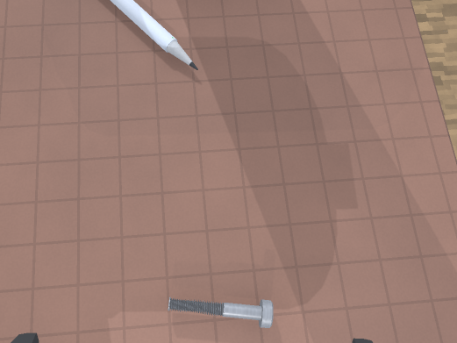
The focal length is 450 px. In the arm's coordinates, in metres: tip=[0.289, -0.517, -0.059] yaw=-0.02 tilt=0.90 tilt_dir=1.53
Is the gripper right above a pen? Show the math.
Pen: pixel (127, 5)
Going straight down, the gripper lands at: (193, 335)
Offset right in the picture ≈ -0.032 m
Offset up in the picture ≈ 0.136 m
Picture right, in the arm's axes = (cos(yaw), sin(yaw)) = (cos(-0.02), sin(-0.02)) = (1.000, -0.020)
Picture up, in the arm's axes = (-sin(yaw), cos(yaw)) = (0.020, 1.000)
Move = offset right × picture right + offset up × picture up = -0.032 × (1.000, -0.020) + 0.136 × (0.020, 1.000) = (-0.029, 0.137) m
Target = tip + move = (0.289, -0.517) + (-0.029, 0.137) = (0.260, -0.380) m
Length of the move = √((-0.029)² + 0.137²) = 0.140 m
Lined up (within 0.02 m)? 0.140 ≥ 0.02, so no
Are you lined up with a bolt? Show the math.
Bolt: pixel (228, 310)
Going straight down, the gripper lands at: (193, 335)
Offset right in the picture ≈ 0.013 m
Offset up in the picture ≈ 0.009 m
Picture right, in the arm's axes = (cos(yaw), sin(yaw)) = (cos(-0.02), sin(-0.02)) = (1.000, -0.020)
Picture up, in the arm's axes = (-sin(yaw), cos(yaw)) = (0.020, 1.000)
Move = offset right × picture right + offset up × picture up = 0.013 × (1.000, -0.020) + 0.009 × (0.020, 1.000) = (0.013, 0.009) m
Target = tip + move = (0.289, -0.517) + (0.013, 0.009) = (0.302, -0.508) m
Length of the move = √(0.013² + 0.009²) = 0.016 m
Lined up (within 0.02 m)? 0.016 < 0.02, so yes
